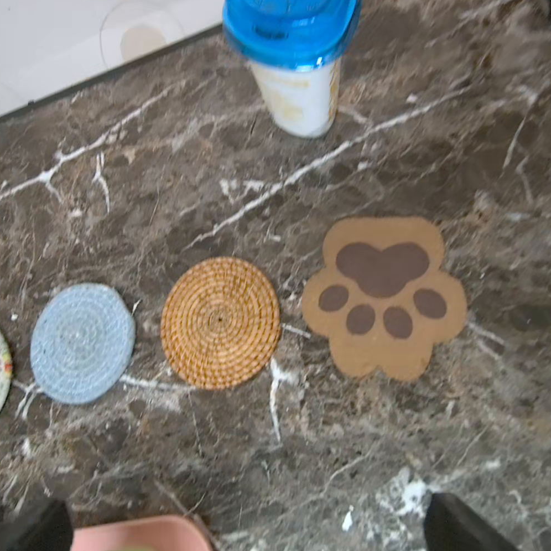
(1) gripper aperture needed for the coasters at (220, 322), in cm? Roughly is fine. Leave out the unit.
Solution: 11
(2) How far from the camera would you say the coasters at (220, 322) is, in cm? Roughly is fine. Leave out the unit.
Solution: 31
